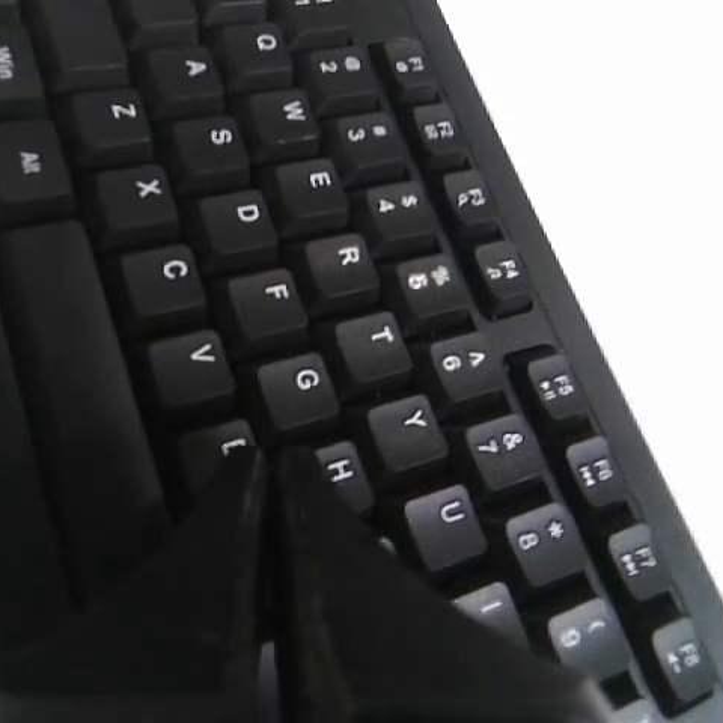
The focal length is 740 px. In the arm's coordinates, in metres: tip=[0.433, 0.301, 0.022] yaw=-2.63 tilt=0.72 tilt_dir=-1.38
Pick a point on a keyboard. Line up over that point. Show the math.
Keyboard: at (183, 232)
Spot straight below the gripper: (245, 543)
Error right in the picture ≈ -0.013 m
Error up in the picture ≈ 0.062 m
Picture right, in the arm's axes = (cos(yaw), sin(yaw)) = (cos(-2.63), sin(-2.63)) = (-0.872, -0.490)
Picture up, in the arm's axes = (-sin(yaw), cos(yaw)) = (0.490, -0.872)
Move = error right × picture right + error up × picture up = -0.013 × (-0.872, -0.490) + 0.062 × (0.490, -0.872) = (0.042, -0.048) m
New position = tip + move = (0.433, 0.301) + (0.042, -0.048) = (0.475, 0.253) m
Length of the move = √(0.042² + (-0.048)²) = 0.064 m
Lined up before moving (within 0.02 m)? 0.064 ≥ 0.02, so no
